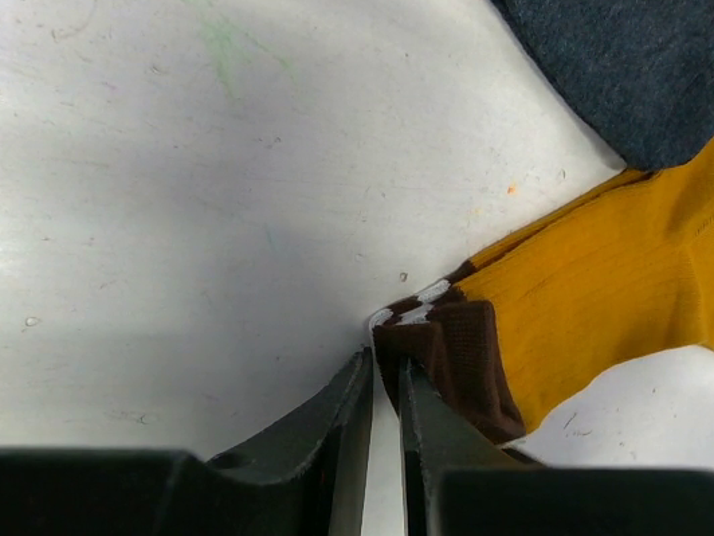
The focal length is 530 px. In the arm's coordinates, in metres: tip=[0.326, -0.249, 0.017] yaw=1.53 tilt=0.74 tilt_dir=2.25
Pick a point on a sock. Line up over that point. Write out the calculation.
Sock: at (683, 255)
Spot straight below the gripper: (384, 364)
Error right in the picture ~ 0.139 m
Error up in the picture ~ 0.010 m
Picture right, in the arm's axes = (cos(yaw), sin(yaw)) = (cos(1.53), sin(1.53)) = (0.041, 0.999)
Picture up, in the arm's axes = (-sin(yaw), cos(yaw)) = (-0.999, 0.041)
Move = error right * picture right + error up * picture up = 0.139 * (0.041, 0.999) + 0.010 * (-0.999, 0.041) = (-0.004, 0.139) m
Target = tip + move = (0.326, -0.249) + (-0.004, 0.139) = (0.322, -0.110) m
Length of the move = sqrt((-0.004)**2 + 0.139**2) = 0.139 m
Lined up already (within 0.02 m)? 0.139 >= 0.02, so no
